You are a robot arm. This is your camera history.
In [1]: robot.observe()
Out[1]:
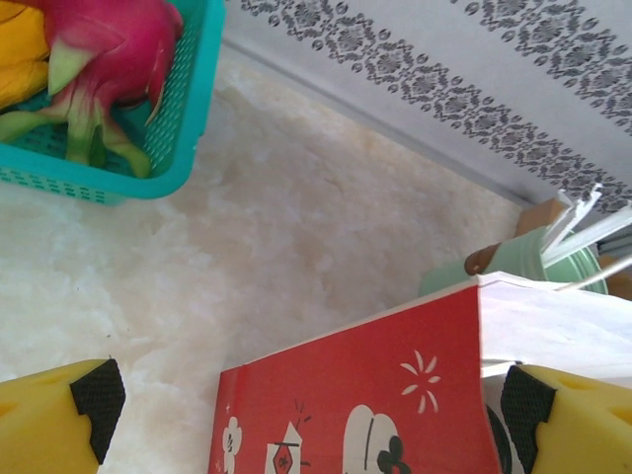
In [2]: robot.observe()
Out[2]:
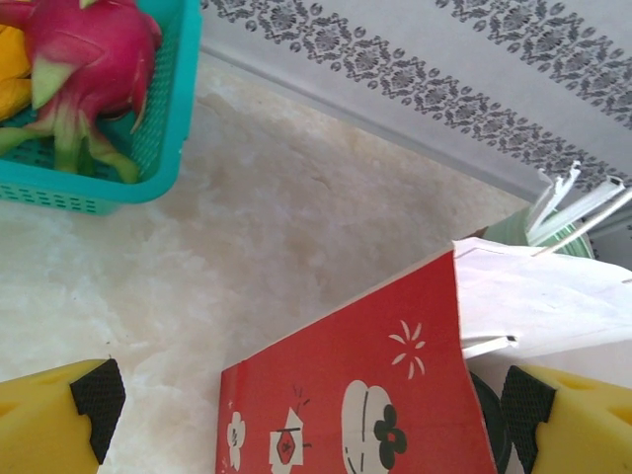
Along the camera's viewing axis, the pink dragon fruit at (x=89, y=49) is 11 in out.
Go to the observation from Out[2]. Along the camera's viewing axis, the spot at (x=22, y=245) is 12 in out.
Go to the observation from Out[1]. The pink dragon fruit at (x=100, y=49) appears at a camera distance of 11 in.
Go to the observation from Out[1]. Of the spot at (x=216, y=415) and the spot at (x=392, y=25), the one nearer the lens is the spot at (x=216, y=415).
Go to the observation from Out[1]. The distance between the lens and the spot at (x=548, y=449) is 3 in.
